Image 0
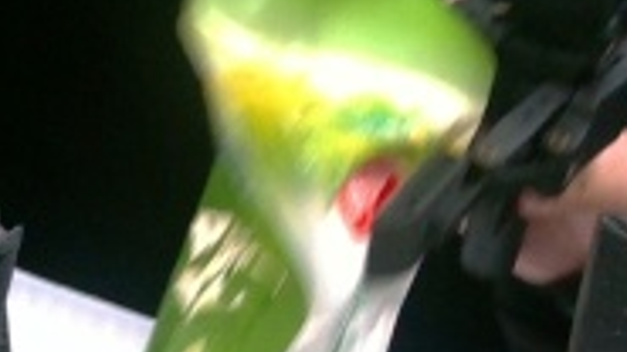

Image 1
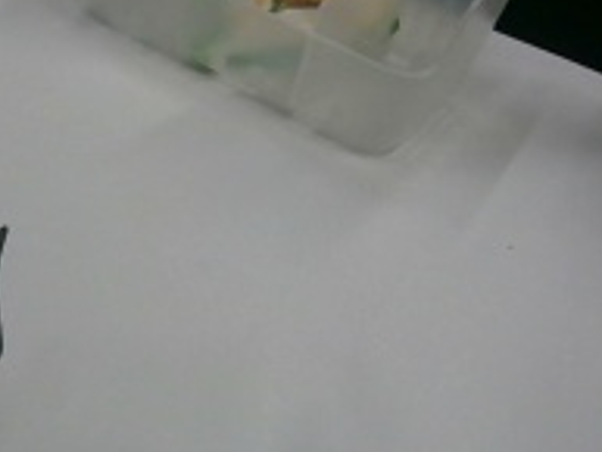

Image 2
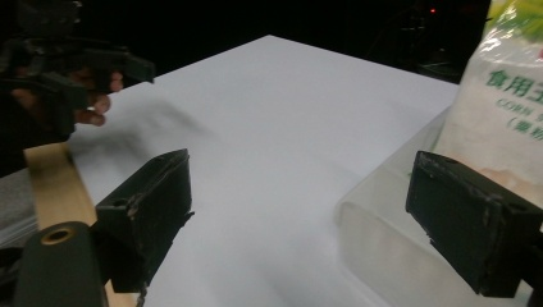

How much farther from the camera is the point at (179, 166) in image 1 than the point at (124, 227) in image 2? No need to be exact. 23 cm.
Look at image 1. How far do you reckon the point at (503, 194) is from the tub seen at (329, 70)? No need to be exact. Around 11 cm.
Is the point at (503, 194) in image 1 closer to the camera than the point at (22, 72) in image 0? Yep.
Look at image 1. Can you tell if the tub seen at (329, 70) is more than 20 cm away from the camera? Yep.
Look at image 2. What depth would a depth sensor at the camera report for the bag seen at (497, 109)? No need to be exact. Around 18 cm.
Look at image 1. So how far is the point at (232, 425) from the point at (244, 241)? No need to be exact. Around 9 cm.
